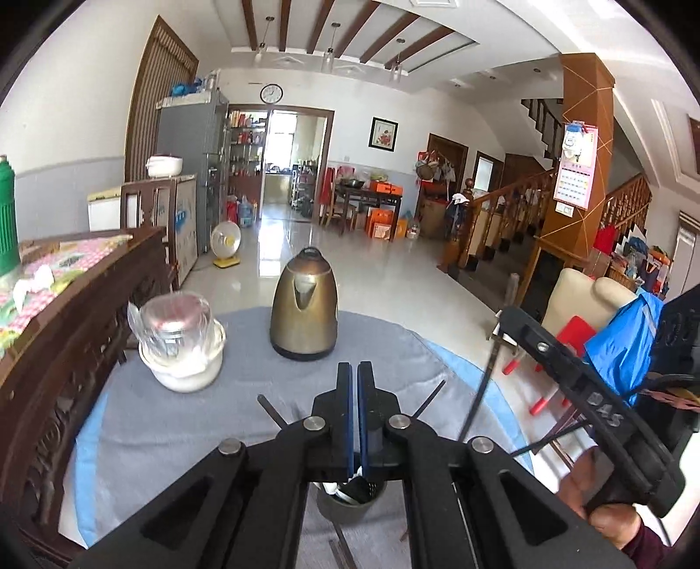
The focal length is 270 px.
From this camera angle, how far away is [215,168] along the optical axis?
252.7 centimetres

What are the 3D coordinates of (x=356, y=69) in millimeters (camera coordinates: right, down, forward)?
(112, -3478, 2940)

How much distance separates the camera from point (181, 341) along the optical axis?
1.231 ft

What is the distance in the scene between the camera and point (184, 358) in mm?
379

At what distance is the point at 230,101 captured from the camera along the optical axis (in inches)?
120.64

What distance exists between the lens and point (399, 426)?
0.078m

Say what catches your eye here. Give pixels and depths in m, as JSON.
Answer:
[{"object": "dark grey cylindrical utensil cup", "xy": [350, 508], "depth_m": 0.243}, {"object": "bronze-coloured metal kettle", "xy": [304, 315], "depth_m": 0.530}, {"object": "round table", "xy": [184, 420], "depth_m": 0.367}]

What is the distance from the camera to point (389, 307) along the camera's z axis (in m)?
2.141

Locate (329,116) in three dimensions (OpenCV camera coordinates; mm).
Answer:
(-318, -2964, 3595)

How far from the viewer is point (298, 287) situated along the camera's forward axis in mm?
509

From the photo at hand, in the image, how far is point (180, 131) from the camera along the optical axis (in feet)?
6.108

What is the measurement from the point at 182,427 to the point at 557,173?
2.544 m

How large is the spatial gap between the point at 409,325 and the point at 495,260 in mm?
1757

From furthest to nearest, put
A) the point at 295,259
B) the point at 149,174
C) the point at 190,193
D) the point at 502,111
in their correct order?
1. the point at 502,111
2. the point at 190,193
3. the point at 149,174
4. the point at 295,259

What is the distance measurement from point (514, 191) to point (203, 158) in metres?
3.605

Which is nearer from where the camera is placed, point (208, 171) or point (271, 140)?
point (208, 171)

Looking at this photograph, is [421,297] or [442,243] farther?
[442,243]

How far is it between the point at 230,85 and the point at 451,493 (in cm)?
484.7
